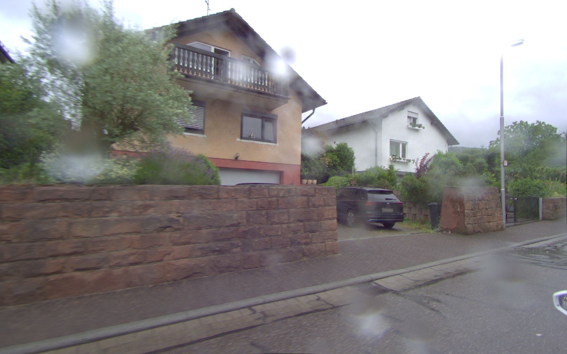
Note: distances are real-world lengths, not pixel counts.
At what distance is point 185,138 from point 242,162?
2.74 metres

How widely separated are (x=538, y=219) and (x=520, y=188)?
2.62 m

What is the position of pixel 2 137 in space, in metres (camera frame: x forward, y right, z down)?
(7.26, -7.07, -1.01)

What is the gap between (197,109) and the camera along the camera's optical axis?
41.0 feet

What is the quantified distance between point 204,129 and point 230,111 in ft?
4.93

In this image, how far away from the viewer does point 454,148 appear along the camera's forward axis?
87.3 feet

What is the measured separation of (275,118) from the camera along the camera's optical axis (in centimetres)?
1465

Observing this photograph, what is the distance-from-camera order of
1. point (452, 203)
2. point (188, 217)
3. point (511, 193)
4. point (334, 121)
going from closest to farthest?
point (188, 217)
point (452, 203)
point (511, 193)
point (334, 121)

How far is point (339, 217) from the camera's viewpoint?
1280 cm

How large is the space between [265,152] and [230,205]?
30.7ft

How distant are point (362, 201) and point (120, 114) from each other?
7.49 metres

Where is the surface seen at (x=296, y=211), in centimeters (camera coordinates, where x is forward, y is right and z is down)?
(585, 22, 62)

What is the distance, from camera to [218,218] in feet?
16.4

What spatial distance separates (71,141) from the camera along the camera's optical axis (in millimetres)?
15195

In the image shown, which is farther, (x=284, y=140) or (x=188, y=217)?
(x=284, y=140)

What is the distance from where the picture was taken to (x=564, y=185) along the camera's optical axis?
2107cm

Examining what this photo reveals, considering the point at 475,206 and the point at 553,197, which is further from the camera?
the point at 553,197

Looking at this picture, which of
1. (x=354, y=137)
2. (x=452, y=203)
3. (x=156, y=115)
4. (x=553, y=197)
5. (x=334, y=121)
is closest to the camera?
(x=156, y=115)

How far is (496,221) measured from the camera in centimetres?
1010

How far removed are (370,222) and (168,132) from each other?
7.96 meters

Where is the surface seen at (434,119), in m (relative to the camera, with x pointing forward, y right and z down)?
(24.14, 12.33, -4.80)

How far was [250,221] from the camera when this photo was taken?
209 inches

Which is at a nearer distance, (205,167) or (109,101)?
(109,101)
